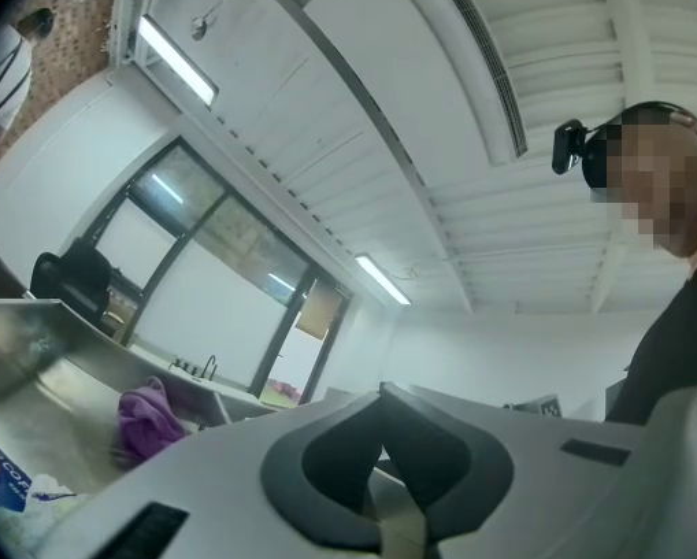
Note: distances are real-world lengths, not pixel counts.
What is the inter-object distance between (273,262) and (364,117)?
2146 millimetres

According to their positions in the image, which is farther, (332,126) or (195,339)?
(195,339)

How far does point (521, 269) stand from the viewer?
1.999 metres

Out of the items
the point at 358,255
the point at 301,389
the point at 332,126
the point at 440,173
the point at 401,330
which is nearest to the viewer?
the point at 440,173

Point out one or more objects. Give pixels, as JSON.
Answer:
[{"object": "purple cloth", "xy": [147, 419]}]

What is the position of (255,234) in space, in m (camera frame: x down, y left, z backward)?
(-0.596, 1.256, -2.692)

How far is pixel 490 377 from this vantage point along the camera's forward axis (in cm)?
232.6

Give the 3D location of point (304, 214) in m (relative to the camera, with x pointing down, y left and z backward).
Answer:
(-0.867, 0.594, -2.715)

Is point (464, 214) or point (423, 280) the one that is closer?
point (464, 214)

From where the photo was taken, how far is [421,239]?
90.76 inches

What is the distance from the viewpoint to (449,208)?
183.7 centimetres

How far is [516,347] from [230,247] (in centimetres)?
412.2

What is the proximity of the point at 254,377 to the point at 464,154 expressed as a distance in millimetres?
3201

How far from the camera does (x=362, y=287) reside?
11.756 feet

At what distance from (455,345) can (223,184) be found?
401.3 cm

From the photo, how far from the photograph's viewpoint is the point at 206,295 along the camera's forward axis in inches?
87.86

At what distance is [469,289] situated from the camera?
2726 mm

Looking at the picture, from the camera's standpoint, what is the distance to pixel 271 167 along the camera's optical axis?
2282 millimetres
